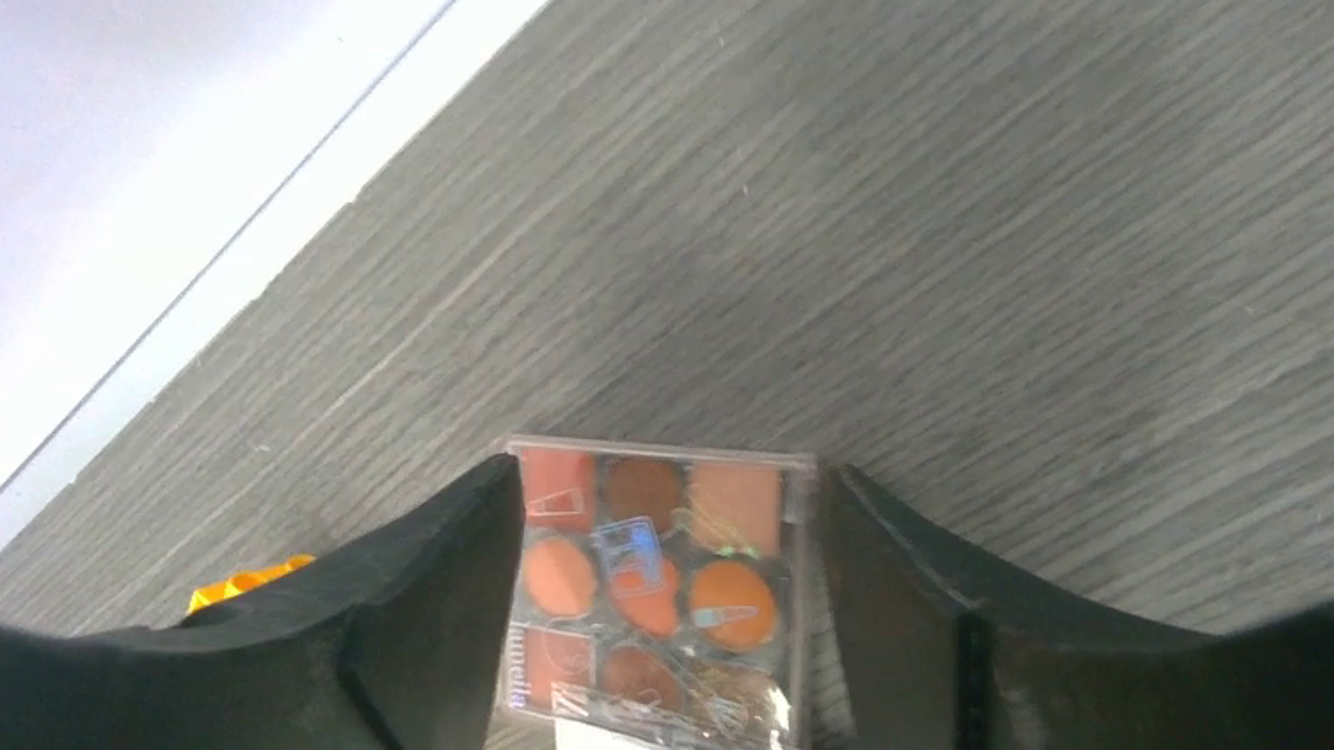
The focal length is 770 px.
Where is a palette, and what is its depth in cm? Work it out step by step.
Location: (658, 626)
Endpoints: (646, 707), (664, 448)
Span in the image = √((664 - 646)² + (707 - 448)²) = 260 px
True span ≈ 5.6 cm
Depth = focal length · true span / span in the image = 770 · 5.6 / 260 = 16.6 cm
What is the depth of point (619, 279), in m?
0.169
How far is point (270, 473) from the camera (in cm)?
21.3
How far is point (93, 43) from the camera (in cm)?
16.9
